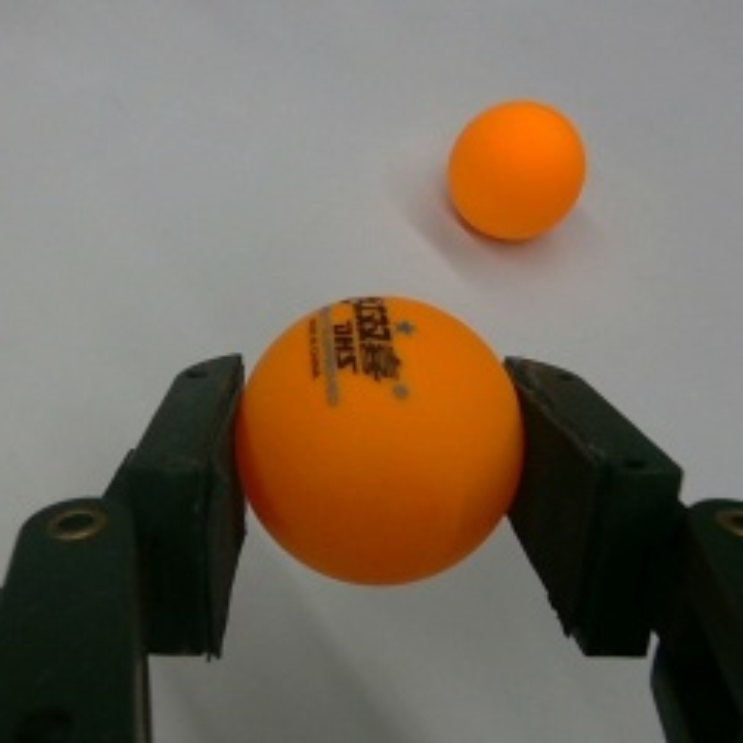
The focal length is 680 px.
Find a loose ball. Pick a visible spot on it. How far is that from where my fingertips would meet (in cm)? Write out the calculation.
Where the fingertips would meet: at (370, 409), depth ≈ 11.2 cm
Loose ball: at (512, 171), depth ≈ 18.8 cm
Forward = object depth - fingertip depth = 18.8 - 11.2 = 7.6 cm
Right of the fingertips ≈ 4.6 cm
Down from the fingertips ≈ -6.2 cm
Total distance = √(forward² + right² + down²) = √(7.6² + 4.6² + (-6.2)²) = 10.8 cm
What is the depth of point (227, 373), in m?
0.09
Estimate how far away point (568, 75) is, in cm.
25.9
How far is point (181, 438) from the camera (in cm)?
7.2
